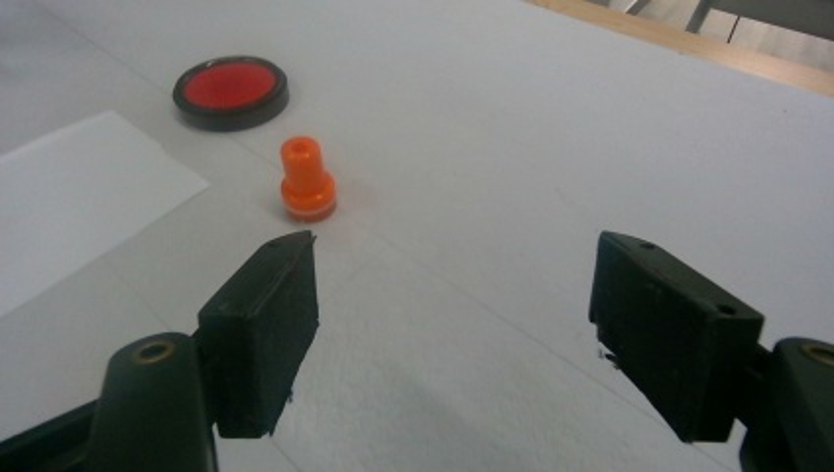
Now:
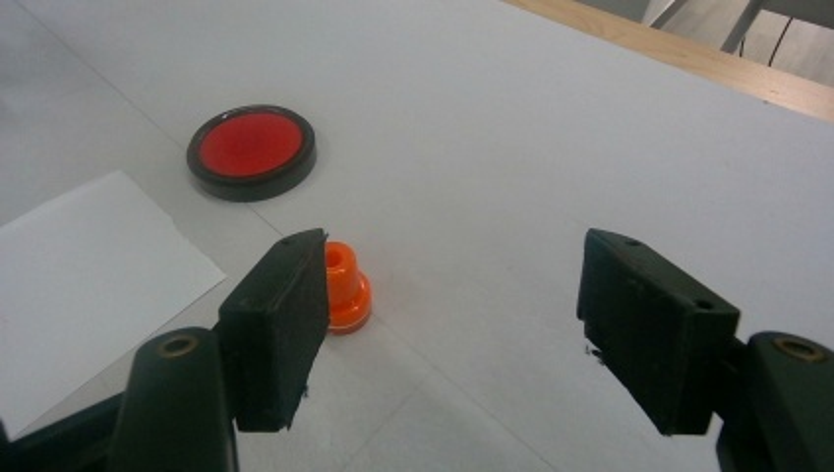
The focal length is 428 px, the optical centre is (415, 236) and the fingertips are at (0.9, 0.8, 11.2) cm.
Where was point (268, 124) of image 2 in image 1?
[246, 70]
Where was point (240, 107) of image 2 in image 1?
[221, 57]
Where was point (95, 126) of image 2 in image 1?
[86, 78]
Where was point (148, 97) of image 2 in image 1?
[134, 54]
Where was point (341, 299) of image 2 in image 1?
[308, 187]
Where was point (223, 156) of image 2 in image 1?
[205, 93]
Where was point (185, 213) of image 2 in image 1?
[172, 141]
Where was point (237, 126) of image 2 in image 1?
[217, 71]
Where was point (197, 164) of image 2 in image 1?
[182, 100]
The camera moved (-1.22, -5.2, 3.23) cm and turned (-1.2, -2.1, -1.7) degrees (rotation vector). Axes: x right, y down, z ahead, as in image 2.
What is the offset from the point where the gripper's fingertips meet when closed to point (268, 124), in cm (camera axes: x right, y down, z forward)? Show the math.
Match in image 1: (246, 70)
Lens distortion: small
Without the rotation = (246, 70) rotated by (1.2, 2.1, 1.7) degrees = (268, 57)
Shift in y = 57 - 124 = -67 px
Pixels from centre = 57 - 236 = -179 px
Depth = (focal length * move down - pixels from centre * move ahead) / shift = (428 * (-5.2) - (-179) * 3.23) / (-67) = (-2225.6 - (-578.17)) / (-67) = -1647.43 / (-67) = 24.6 cm
Right of the camera = (x - centre x) * depth / focal length = (268 - 415) * 24.6 / 428 = -8.4 cm
Down from the camera = (y - centre y) * depth / focal length = (124 - 236) * 24.6 / 428 = -6.4 cm
From the fingertips = (right, down, depth) - fingertips = (-8.4, -6.4, 24.6) - (0.9, 0.8, 11.2) = (-9.3, -7.2, 13.4) cm
Between the fingers? no
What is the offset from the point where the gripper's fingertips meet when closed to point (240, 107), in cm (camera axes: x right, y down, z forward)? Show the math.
Match in image 1: (221, 57)
Lens distortion: small
Without the rotation = (221, 57) rotated by (1.2, 2.1, 1.7) degrees = (243, 44)
Shift in y = 44 - 107 = -63 px
Pixels from centre = 44 - 236 = -192 px
Depth = (focal length * move down - pixels from centre * move ahead) / shift = (428 * (-5.2) - (-192) * 3.23) / (-63) = (-2225.6 - (-620.16)) / (-63) = -1605.44 / (-63) = 25.5 cm
Right of the camera = (x - centre x) * depth / focal length = (240 - 415) * 25.5 / 428 = -10.4 cm
Down from the camera = (y - centre y) * depth / focal length = (107 - 236) * 25.5 / 428 = -7.7 cm
From the fingertips = (right, down, depth) - fingertips = (-10.4, -7.7, 25.5) - (0.9, 0.8, 11.2) = (-11.3, -8.5, 14.3) cm
Between the fingers? no
